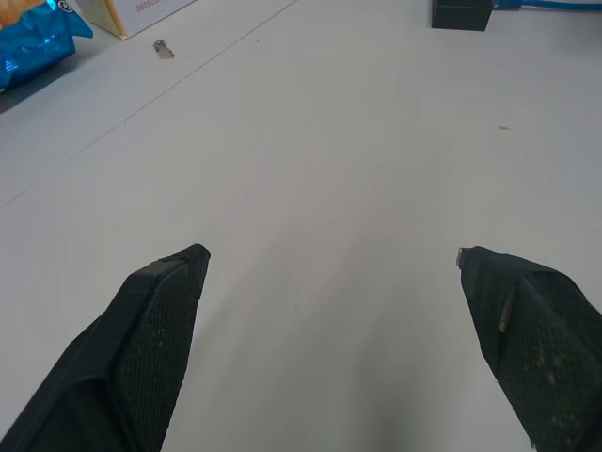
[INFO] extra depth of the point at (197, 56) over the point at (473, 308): 23 centimeters.
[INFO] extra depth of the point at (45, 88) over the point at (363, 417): 19 centimeters.
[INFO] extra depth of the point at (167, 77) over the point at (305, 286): 14 centimeters.
